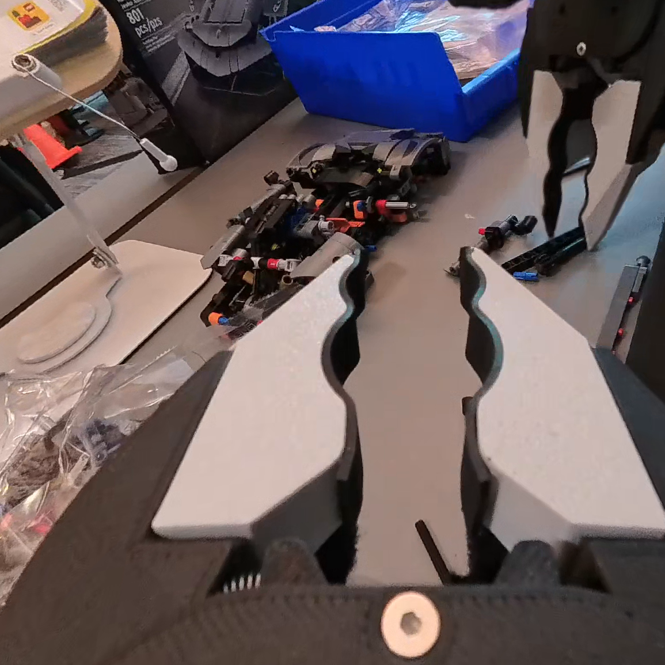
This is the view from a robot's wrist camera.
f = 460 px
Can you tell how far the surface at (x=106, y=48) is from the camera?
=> About 34 cm
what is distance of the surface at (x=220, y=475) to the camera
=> About 7 cm
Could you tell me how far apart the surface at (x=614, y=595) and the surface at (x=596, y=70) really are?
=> About 29 cm
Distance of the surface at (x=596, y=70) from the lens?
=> About 24 cm
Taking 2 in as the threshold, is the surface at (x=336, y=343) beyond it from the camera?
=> Yes
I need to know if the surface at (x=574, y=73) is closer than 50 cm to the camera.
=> Yes
